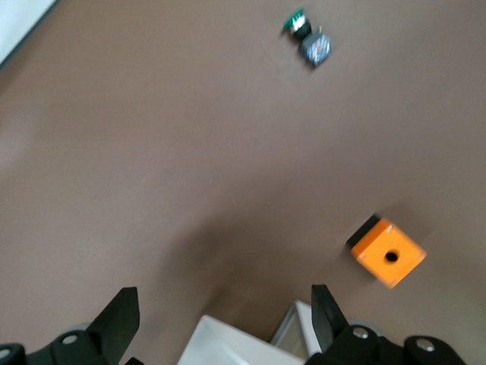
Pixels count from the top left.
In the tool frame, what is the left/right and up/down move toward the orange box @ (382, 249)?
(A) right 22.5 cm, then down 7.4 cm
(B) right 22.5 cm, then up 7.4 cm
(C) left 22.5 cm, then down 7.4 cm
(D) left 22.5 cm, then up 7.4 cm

(A)

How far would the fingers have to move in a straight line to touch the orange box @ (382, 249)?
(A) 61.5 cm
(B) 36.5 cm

(B)

